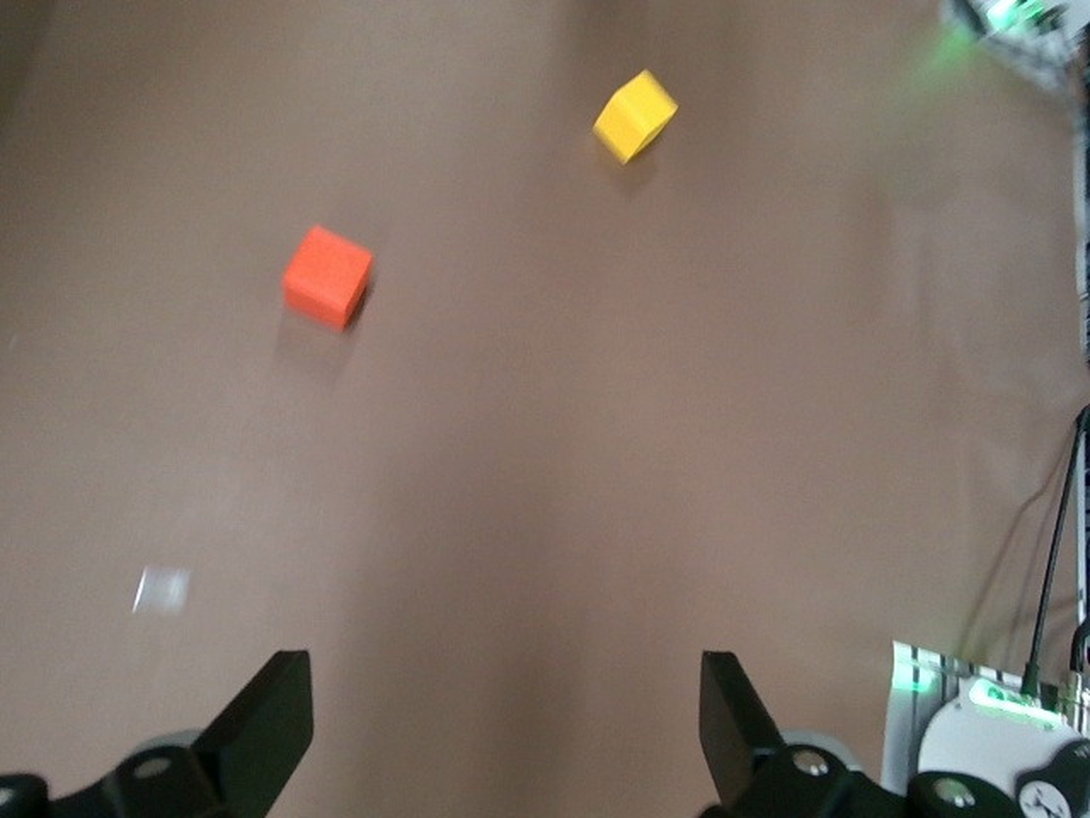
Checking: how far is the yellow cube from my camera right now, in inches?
24.2 in
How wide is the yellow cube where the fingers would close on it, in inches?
2.9 in
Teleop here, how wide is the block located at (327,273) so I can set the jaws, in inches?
2.1 in
